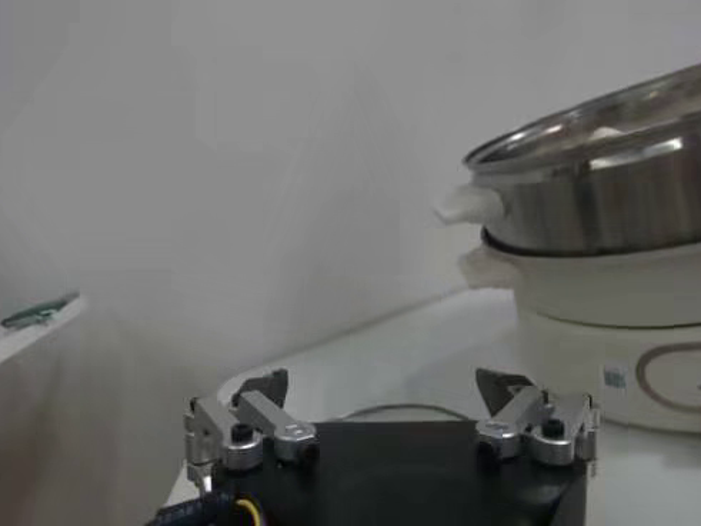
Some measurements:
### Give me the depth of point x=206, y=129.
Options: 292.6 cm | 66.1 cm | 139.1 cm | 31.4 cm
66.1 cm

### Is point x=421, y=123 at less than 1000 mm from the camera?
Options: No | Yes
Yes

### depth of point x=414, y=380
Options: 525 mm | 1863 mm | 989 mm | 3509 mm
525 mm

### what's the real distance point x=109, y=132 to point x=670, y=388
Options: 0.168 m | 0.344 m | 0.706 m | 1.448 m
0.706 m

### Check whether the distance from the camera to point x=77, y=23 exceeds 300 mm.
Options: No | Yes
Yes

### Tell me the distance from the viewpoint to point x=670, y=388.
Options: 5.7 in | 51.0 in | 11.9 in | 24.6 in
11.9 in

